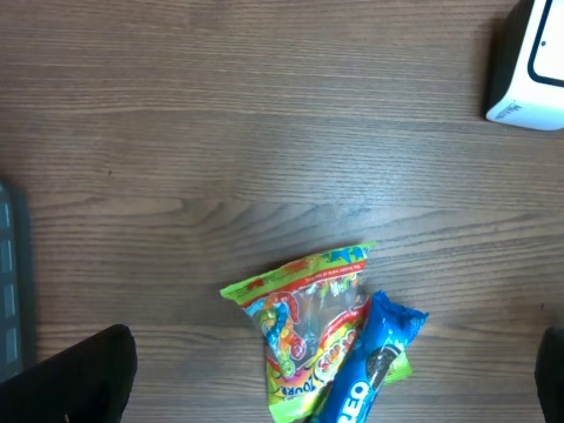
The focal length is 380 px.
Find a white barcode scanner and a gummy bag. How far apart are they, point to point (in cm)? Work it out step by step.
White barcode scanner: at (562, 33), depth ≈ 33.8 cm
Gummy bag: at (303, 300), depth ≈ 32.9 cm
Difference in the image plane ≈ 33.0 cm
Depth difference = 33.8 - 32.9 = 0.9 cm
Total distance = sqrt(difference in the image plane^2 + depth difference^2) = sqrt(33.0^2 + 0.9^2) = 33.0 cm
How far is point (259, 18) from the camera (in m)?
0.388
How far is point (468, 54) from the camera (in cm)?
41.1
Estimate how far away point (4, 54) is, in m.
0.362
